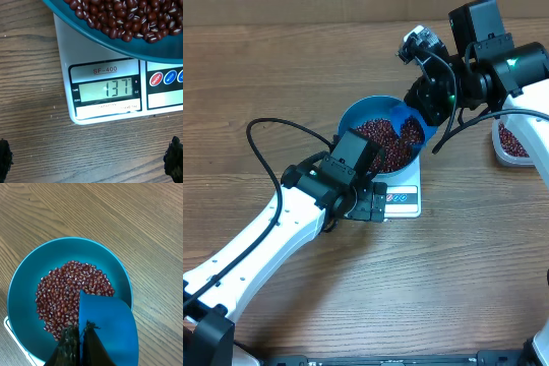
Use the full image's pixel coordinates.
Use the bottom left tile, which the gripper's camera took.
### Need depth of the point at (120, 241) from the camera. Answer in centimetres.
32.8

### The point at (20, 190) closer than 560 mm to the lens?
yes

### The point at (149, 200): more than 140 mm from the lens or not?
yes

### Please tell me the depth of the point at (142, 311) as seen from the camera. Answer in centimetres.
29.8

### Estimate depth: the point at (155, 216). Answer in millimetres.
331

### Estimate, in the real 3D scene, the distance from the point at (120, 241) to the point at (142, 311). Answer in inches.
5.5

